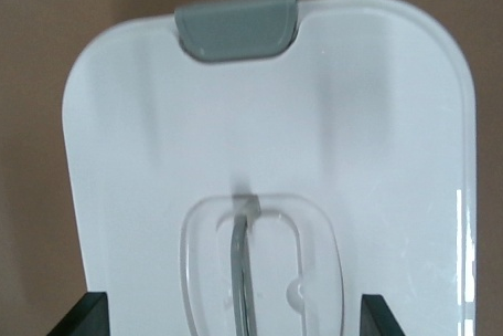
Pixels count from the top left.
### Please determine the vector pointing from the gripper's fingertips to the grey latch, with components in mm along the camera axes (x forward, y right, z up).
(53, 2, 127)

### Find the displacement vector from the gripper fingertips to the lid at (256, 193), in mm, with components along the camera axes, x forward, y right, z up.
(77, 7, 40)

